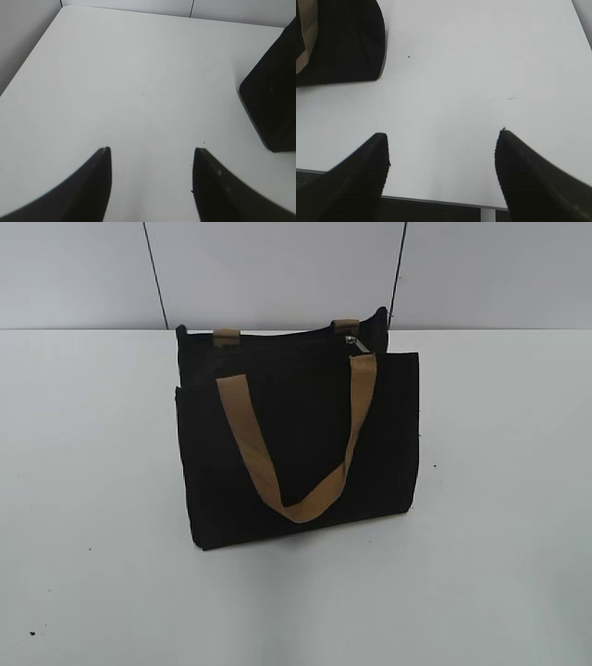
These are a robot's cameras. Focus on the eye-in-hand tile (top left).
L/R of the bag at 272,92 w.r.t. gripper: right
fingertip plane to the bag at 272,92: 26.4 cm
